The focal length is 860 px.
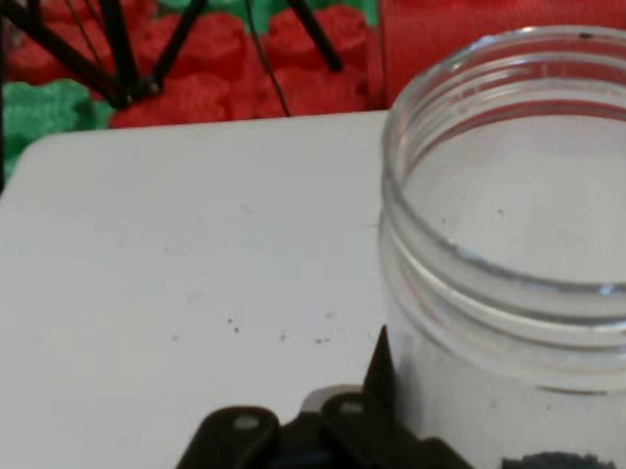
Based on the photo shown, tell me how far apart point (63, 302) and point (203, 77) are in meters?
0.427

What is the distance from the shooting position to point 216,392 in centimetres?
52.7

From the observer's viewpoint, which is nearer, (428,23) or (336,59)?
(428,23)

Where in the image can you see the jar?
[576,286]

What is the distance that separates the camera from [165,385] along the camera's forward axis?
1.760 feet

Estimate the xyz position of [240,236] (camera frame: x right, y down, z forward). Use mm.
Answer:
(-53, 2, 647)

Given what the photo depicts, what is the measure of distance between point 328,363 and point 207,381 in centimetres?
7.4

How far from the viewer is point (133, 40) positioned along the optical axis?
3.563 feet

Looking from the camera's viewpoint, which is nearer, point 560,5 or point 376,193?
point 376,193

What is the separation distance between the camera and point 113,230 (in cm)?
66.8

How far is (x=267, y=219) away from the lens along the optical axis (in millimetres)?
661

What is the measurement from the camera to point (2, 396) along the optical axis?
0.542m

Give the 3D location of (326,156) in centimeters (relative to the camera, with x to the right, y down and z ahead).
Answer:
(1.1, -6.6, 72.4)

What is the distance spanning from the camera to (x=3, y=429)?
52.1 cm

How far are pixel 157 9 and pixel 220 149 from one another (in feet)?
1.568

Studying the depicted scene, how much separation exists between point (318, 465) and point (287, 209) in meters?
0.535

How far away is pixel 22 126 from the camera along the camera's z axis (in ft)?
3.020

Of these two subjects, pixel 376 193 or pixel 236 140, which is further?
pixel 236 140
